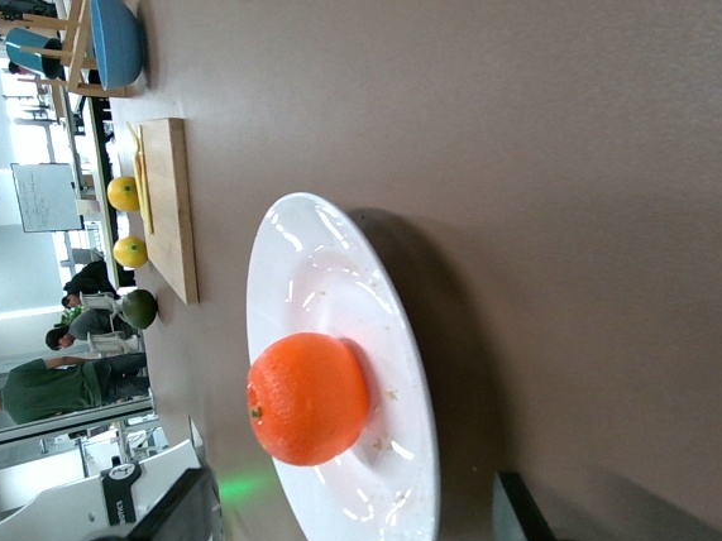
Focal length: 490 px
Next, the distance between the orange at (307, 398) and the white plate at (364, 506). 8.3 centimeters
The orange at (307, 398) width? 6.7 centimeters
